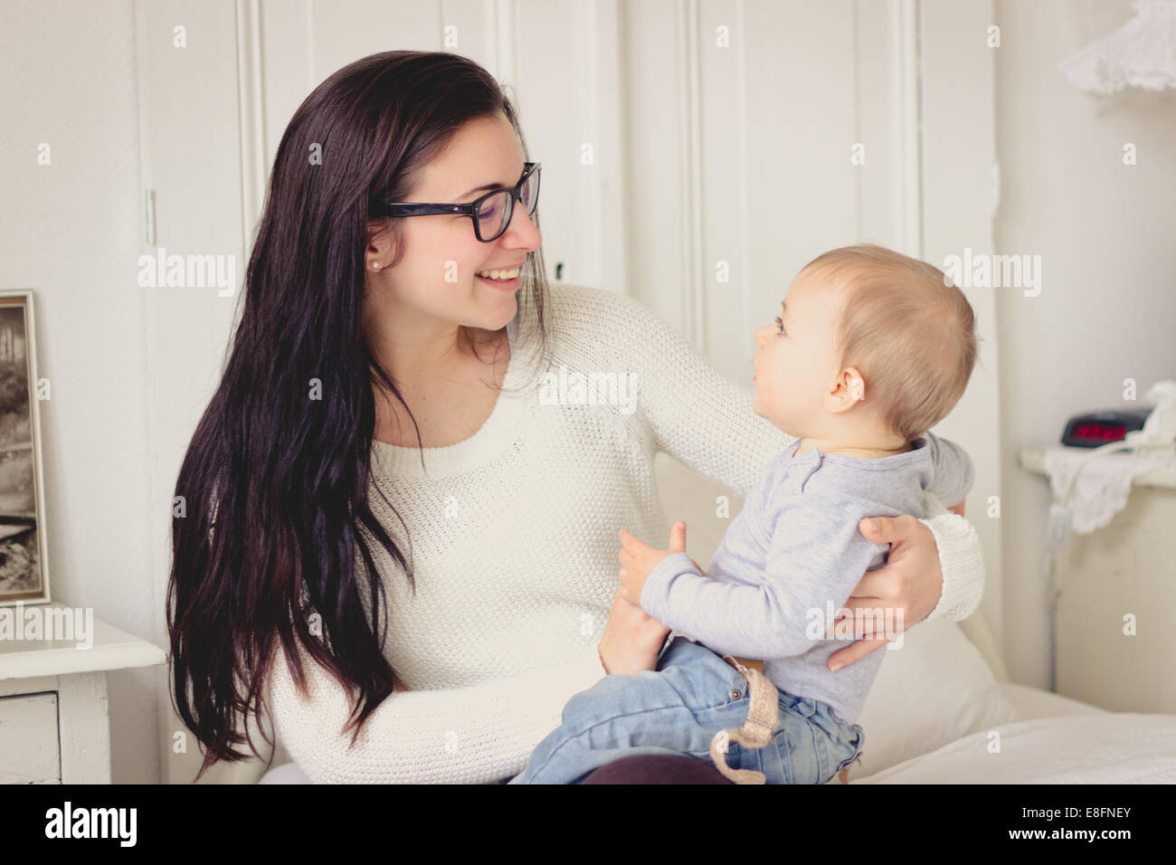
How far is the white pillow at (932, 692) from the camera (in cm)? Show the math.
Edges: (849, 774), (1015, 711)
Real span ≈ 27.4 cm
Apparent span = sqrt((1015 - 849)^2 + (774 - 711)^2) = 178 px
Focal length ≈ 1040 px
Distance = focal length * real span / apparent span = 1040 * 27.4 / 178 = 160.1 cm
